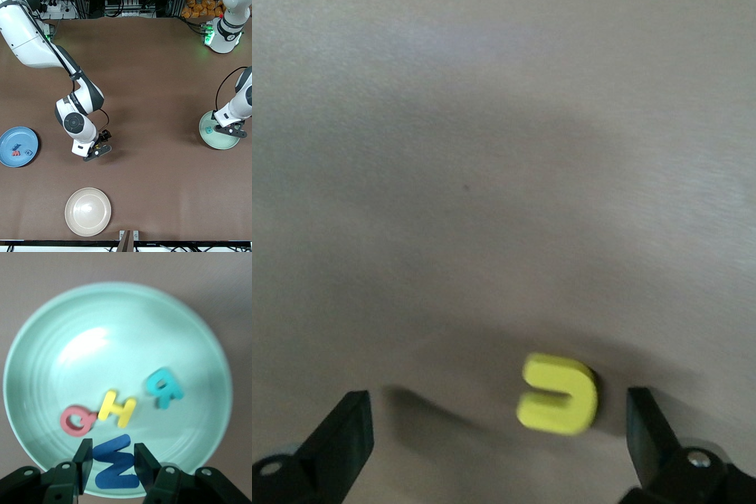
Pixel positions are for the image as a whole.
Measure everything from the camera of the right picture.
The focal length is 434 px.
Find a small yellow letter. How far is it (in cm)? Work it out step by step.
Position in the image: (562, 393)
Opposite edges: (553, 433), (565, 357)
Size in pixels = √((565 − 553)² + (433 − 357)²) = 77 px
Actual size ≈ 2.5 cm
Depth = focal length × actual size / size in pixels = 434 × 2.5 / 77 = 14.1 cm
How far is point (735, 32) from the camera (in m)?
0.127
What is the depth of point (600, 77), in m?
0.133
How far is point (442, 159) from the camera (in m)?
0.141
